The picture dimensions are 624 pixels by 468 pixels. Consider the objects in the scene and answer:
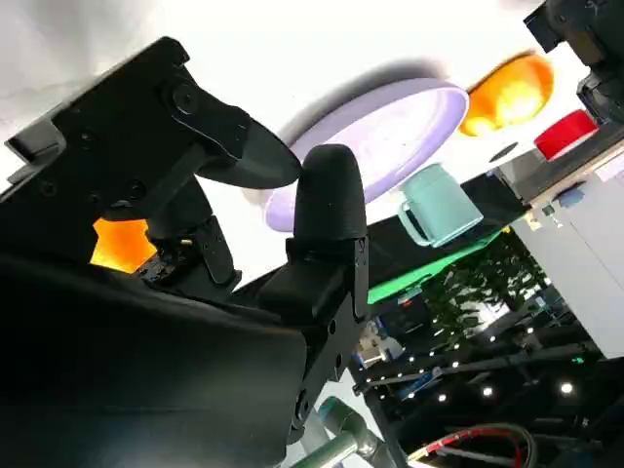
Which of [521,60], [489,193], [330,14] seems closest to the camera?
[330,14]

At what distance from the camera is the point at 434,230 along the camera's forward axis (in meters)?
0.503

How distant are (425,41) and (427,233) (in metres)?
0.309

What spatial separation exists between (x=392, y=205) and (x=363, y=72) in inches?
15.74

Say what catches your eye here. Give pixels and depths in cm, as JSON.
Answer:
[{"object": "mug", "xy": [434, 210], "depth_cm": 50.3}, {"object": "plate", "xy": [390, 137], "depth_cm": 34.9}]

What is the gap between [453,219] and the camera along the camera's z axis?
493mm

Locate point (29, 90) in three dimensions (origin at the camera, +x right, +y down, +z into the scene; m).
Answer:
(-0.101, -0.053, 0.136)

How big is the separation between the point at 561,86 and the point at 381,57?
0.408 m

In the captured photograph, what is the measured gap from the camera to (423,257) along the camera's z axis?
102.9 centimetres

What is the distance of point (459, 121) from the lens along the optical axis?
33.6 centimetres

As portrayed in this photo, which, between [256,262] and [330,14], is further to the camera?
[256,262]

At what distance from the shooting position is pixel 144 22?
5.30 inches

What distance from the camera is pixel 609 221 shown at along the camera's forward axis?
2181 millimetres

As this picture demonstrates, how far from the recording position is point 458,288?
12.936 ft

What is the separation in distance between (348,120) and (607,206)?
8.340 ft

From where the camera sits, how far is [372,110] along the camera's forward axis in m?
0.233

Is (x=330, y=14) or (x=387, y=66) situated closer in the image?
(x=330, y=14)

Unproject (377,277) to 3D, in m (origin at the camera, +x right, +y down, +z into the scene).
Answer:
(0.164, 0.099, 0.958)
